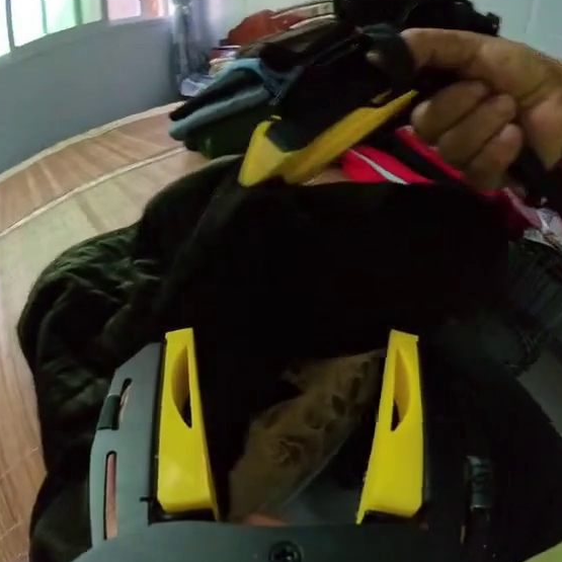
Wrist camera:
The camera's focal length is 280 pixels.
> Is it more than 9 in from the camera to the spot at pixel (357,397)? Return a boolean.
True
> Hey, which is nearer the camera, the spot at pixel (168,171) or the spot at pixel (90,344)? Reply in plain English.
Pretty sure it's the spot at pixel (90,344).
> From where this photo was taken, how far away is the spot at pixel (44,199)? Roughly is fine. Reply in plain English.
Maybe 26 in.
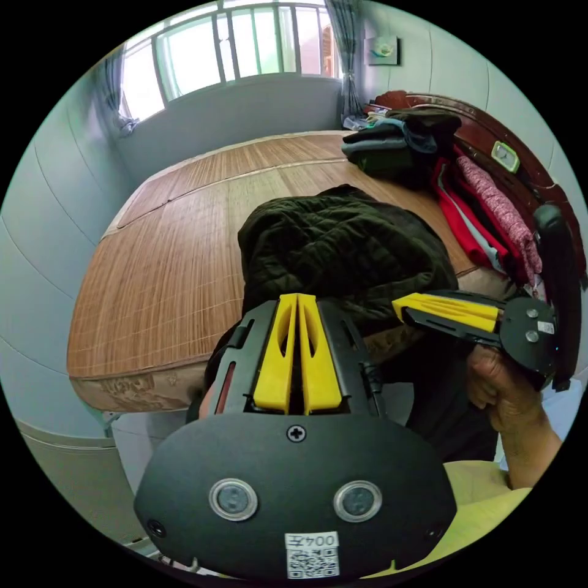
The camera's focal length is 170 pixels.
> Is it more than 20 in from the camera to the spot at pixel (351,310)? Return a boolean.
False
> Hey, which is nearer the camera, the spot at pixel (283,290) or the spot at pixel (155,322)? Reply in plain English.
Pretty sure it's the spot at pixel (283,290).
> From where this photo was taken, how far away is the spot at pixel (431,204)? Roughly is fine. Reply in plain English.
Maybe 21 in.
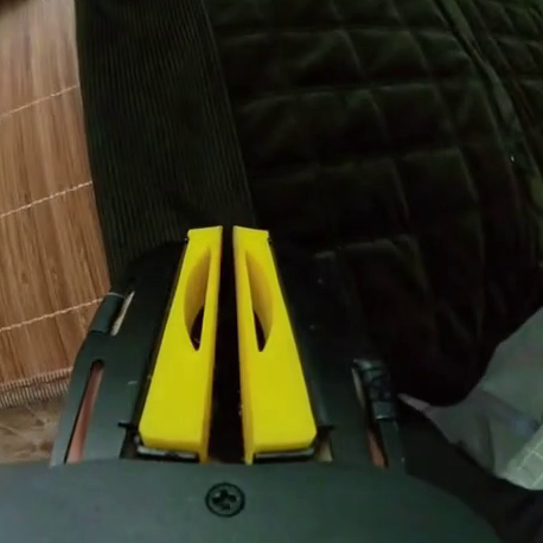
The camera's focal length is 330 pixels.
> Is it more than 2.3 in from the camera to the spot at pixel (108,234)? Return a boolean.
True
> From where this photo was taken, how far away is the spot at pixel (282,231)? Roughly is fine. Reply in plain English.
Maybe 7 in.
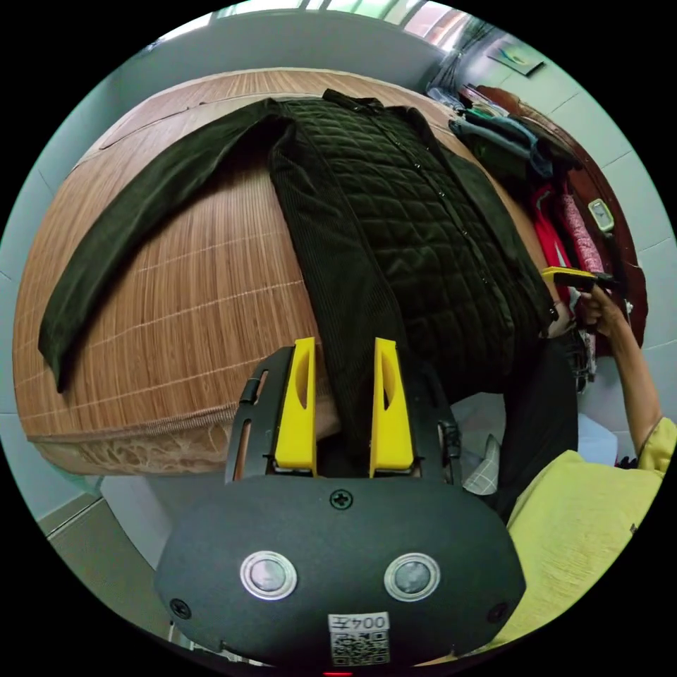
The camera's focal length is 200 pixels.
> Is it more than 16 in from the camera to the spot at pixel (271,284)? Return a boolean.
False
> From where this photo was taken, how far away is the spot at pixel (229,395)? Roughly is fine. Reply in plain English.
Maybe 6 in.
